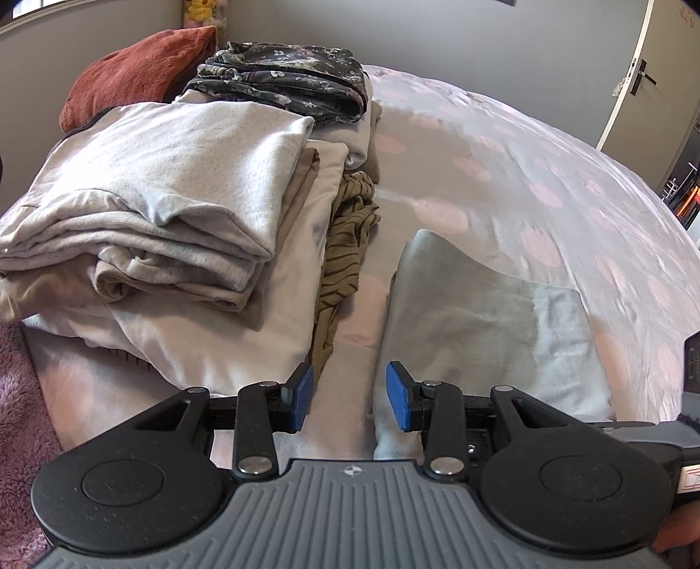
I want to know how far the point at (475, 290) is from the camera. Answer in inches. 10.3 in
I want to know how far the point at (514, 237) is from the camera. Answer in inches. 15.4 in
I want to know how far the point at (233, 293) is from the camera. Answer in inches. 6.2 in
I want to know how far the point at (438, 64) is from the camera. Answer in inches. 58.3 in
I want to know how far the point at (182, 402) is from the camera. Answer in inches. 3.3 in
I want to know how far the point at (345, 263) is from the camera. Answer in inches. 10.8 in
